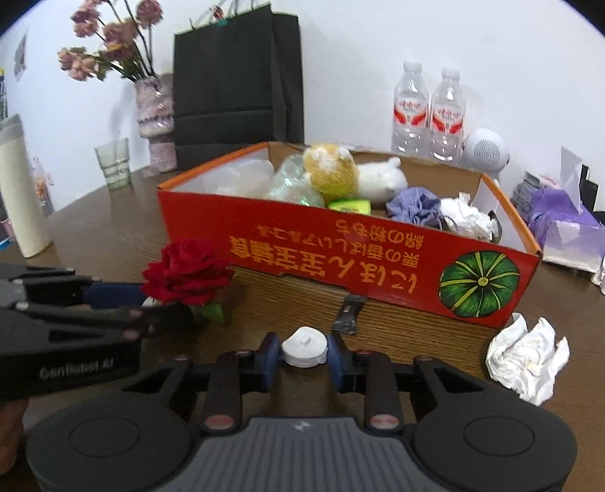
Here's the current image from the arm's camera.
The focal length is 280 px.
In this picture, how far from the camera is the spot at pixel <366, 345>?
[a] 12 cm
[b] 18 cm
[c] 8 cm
b
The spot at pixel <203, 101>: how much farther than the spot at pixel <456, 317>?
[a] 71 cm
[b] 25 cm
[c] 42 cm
b
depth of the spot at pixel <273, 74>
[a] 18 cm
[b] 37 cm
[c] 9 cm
b
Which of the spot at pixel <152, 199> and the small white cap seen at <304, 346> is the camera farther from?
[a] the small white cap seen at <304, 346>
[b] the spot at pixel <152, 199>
b
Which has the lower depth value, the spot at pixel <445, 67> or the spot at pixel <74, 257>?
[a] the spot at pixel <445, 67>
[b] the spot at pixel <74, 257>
b
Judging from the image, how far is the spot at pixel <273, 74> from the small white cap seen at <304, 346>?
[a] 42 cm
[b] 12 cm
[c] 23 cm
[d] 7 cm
a
